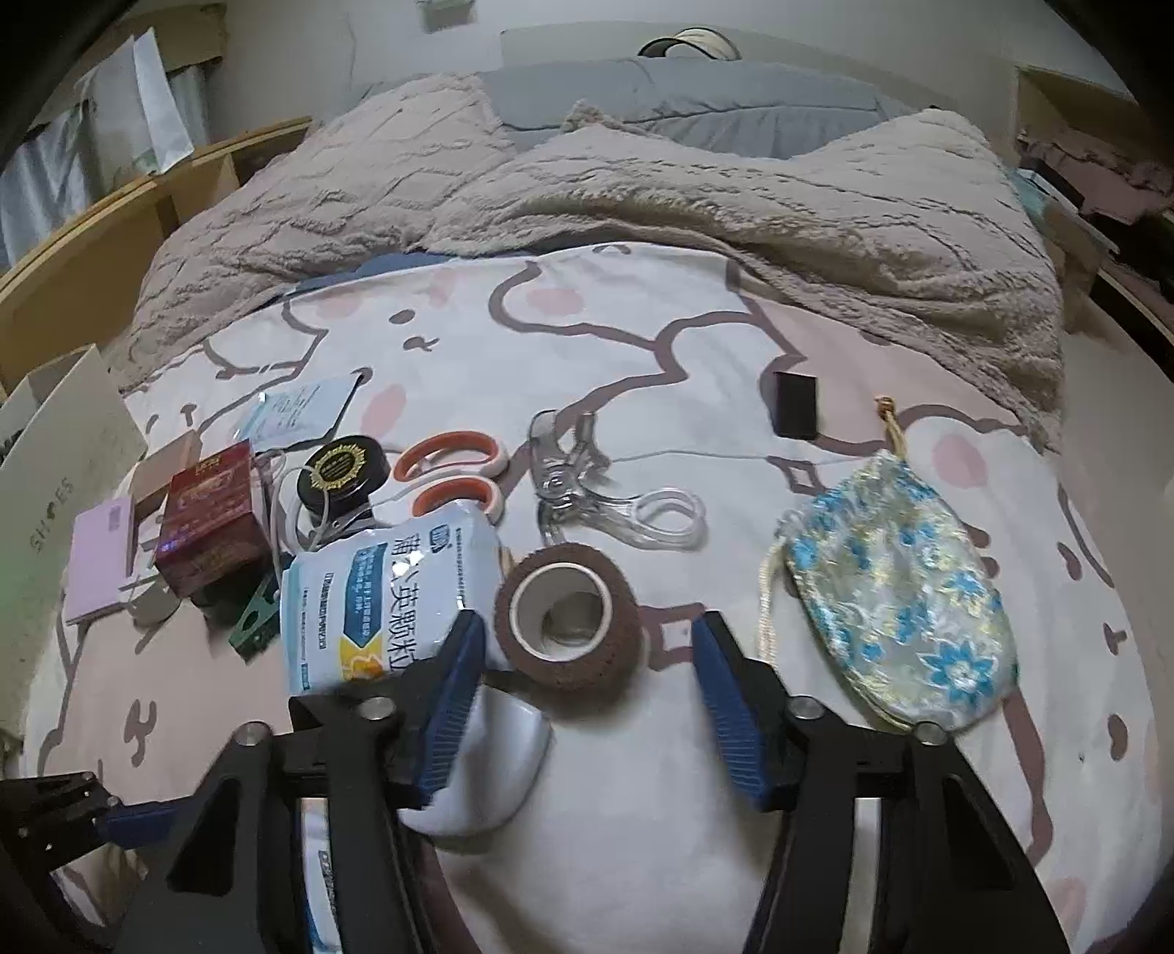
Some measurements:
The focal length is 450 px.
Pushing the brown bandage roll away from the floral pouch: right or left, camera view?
left
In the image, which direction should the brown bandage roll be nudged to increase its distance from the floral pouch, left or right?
left
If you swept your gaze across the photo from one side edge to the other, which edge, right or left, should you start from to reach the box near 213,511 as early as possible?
left
